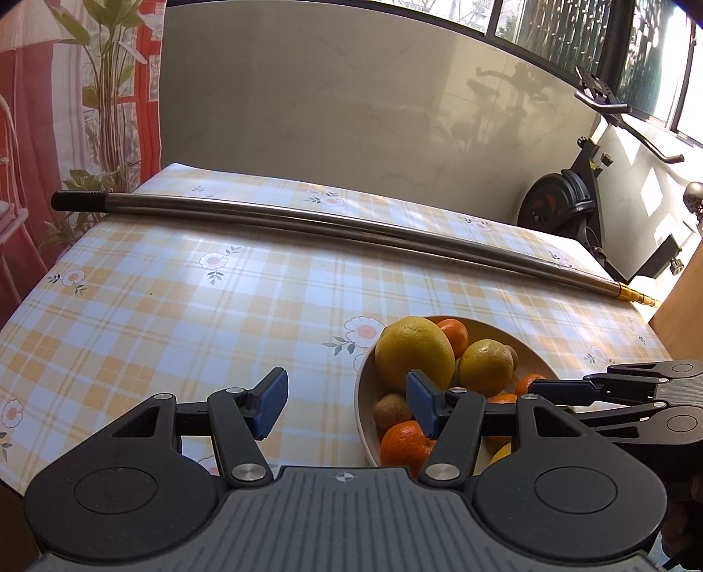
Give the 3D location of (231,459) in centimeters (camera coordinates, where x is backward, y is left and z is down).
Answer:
(-6.4, 2.6, 3.6)

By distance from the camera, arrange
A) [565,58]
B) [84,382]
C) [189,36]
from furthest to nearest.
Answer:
[565,58], [189,36], [84,382]

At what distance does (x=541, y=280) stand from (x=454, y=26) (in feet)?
4.512

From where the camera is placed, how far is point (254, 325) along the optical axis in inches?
10.95

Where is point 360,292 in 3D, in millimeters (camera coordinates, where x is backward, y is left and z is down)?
(-341, -15, -5)

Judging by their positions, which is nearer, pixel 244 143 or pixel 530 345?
pixel 530 345

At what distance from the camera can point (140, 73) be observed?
0.611 metres

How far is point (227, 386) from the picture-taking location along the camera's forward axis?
0.745ft

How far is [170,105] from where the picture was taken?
4.012 feet

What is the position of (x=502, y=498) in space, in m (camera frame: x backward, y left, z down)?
(-0.049, -0.030, 0.038)

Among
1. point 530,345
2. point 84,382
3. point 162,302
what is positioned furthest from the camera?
point 530,345

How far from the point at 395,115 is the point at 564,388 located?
4.654 ft

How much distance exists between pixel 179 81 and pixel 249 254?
142.4 cm

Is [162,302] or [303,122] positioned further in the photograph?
[303,122]

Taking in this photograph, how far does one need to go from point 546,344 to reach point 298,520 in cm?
37.2

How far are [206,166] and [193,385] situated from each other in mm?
1523

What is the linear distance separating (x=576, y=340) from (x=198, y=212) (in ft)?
1.691

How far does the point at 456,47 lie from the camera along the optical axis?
1.071 m

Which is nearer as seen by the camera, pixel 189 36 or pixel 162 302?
pixel 162 302

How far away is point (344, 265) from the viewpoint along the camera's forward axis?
1.222 ft

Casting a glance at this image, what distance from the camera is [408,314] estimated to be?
0.328 meters

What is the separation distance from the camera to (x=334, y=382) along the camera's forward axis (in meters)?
0.249

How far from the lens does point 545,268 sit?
429 mm
